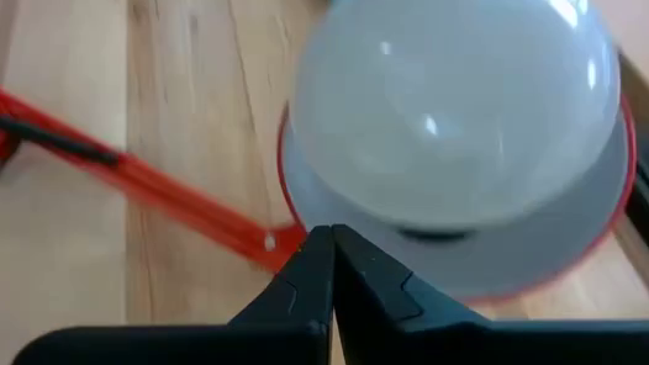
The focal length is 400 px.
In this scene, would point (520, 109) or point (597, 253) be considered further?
point (597, 253)

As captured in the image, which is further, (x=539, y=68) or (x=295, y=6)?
(x=295, y=6)

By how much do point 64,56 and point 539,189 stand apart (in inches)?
14.00

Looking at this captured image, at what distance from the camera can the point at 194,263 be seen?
24.0 centimetres

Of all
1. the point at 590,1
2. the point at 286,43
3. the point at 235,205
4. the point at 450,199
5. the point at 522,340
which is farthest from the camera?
the point at 590,1

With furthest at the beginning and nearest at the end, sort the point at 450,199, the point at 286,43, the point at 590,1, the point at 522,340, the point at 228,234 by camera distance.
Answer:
1. the point at 590,1
2. the point at 286,43
3. the point at 228,234
4. the point at 450,199
5. the point at 522,340

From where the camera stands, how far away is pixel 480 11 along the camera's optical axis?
0.371ft

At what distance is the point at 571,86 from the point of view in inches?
4.30

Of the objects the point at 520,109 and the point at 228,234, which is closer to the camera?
the point at 520,109

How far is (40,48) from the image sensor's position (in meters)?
0.315

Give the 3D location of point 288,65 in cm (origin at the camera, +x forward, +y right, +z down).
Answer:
(33.0, -3.1, -9.7)

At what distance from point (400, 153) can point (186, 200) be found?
170mm

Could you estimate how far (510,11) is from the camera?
4.43 inches

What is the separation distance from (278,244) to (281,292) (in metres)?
0.172

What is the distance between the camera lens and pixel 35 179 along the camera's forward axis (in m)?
0.257

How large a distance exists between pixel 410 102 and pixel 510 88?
0.027 metres

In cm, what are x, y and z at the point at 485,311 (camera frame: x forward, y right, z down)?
(24.2, 9.6, 7.7)

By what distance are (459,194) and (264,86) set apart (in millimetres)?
236

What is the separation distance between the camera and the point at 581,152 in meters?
0.108

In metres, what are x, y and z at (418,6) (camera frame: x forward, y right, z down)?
(0.115, 0.027, -0.051)

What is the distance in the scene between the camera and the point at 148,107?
0.969 feet

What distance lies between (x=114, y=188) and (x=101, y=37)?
0.502 ft

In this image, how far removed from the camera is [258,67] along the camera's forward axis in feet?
1.069
